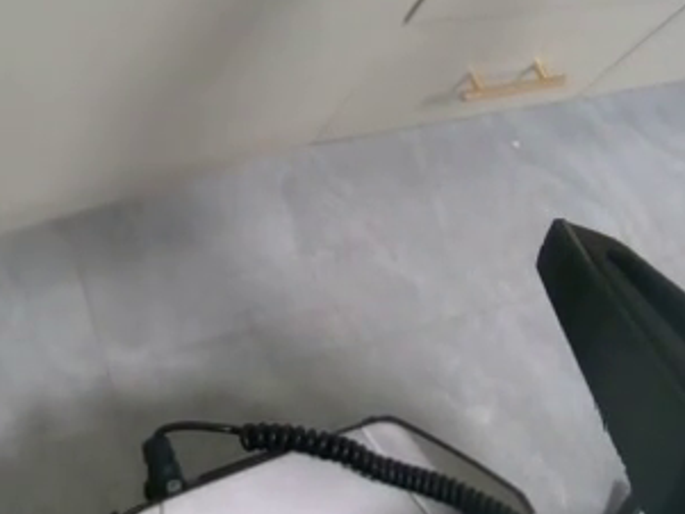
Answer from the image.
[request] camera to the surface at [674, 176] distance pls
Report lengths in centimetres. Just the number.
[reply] 118.9
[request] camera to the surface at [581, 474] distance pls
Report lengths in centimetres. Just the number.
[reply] 92.6
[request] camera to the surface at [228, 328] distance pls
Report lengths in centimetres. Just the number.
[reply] 82.3
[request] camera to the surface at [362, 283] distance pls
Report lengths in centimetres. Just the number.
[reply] 91.4
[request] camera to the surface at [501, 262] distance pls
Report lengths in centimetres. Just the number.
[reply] 100.5
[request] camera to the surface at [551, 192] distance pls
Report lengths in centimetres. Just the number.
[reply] 108.7
